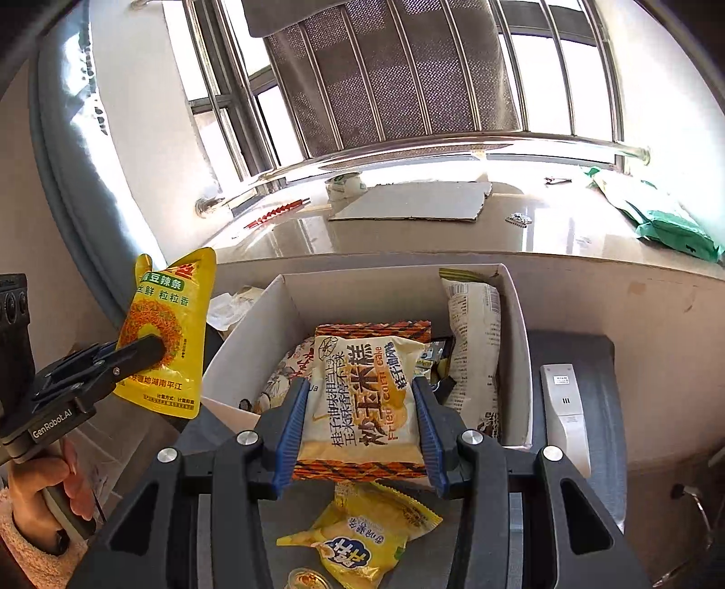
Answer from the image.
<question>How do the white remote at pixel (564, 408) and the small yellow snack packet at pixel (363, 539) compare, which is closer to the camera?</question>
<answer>The small yellow snack packet</answer>
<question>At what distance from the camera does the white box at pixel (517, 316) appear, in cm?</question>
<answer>21.3 cm</answer>
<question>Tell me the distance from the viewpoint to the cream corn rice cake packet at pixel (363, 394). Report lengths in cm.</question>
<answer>10.7 cm</answer>
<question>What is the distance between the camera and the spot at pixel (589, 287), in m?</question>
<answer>0.255 m</answer>
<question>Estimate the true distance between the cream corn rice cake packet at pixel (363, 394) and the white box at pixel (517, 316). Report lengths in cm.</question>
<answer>17.5 cm</answer>
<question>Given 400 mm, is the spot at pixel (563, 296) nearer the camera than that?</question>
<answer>Yes</answer>
